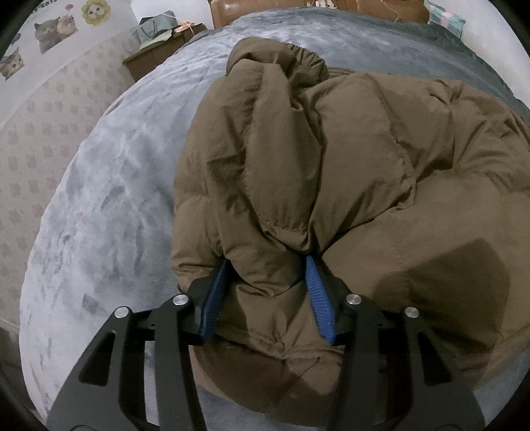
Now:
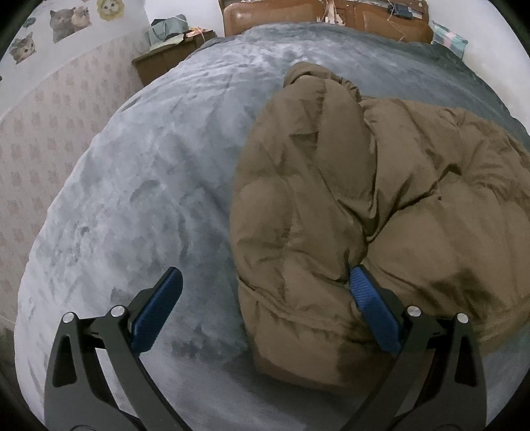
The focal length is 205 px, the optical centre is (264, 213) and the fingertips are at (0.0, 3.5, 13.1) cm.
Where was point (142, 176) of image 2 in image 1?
[112, 183]
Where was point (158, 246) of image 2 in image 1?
[118, 253]
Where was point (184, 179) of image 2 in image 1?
[145, 184]
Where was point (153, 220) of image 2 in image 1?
[116, 227]
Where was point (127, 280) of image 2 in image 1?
[94, 287]
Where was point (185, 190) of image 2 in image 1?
[145, 196]
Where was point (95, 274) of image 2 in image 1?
[72, 280]
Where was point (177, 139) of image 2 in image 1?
[145, 141]
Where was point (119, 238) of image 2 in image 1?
[89, 246]
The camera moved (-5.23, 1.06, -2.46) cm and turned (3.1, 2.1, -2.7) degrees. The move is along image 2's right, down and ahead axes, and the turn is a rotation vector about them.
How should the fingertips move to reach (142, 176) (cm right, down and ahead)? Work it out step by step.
Match in image 1: (112, 183)
Lens distortion: too large to triangulate
Estimated depth ≈ 25.3 cm
Right of the camera ≈ -17.6 cm
Down from the camera ≈ -5.2 cm
Offset = (right, down, depth) - fingertips = (-17.6, -5.2, 25.3) - (0.0, 3.5, 13.1) = (-17.6, -8.7, 12.2) cm
Would the fingertips close on that exact spot? no
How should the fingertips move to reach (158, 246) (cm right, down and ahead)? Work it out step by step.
Match in image 1: (118, 253)
Lens distortion: too large to triangulate
Estimated depth ≈ 18.9 cm
Right of the camera ≈ -11.0 cm
Down from the camera ≈ 3.4 cm
Offset = (right, down, depth) - fingertips = (-11.0, 3.4, 18.9) - (0.0, 3.5, 13.1) = (-11.0, -0.1, 5.8) cm
Would the fingertips close on that exact spot? no
